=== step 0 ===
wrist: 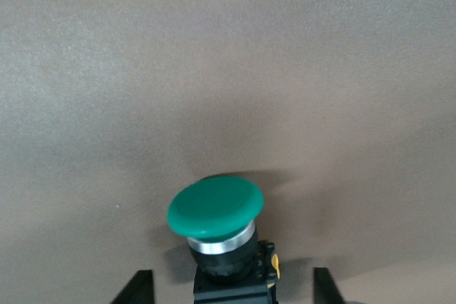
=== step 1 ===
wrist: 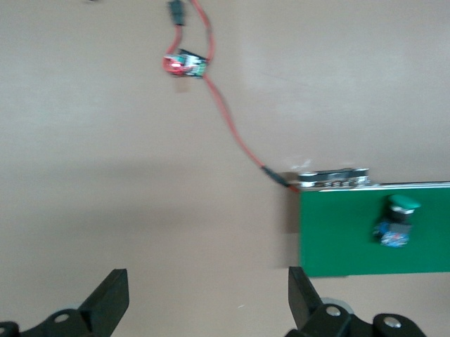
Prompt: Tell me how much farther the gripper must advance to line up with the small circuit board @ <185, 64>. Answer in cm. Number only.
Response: 30.2

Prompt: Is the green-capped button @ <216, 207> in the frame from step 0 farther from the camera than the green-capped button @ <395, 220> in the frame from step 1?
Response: no

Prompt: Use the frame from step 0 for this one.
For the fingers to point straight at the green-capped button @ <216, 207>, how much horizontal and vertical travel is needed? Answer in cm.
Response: 0.4 to the left, 4.8 up

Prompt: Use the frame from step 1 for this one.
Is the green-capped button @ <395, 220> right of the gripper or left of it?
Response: right

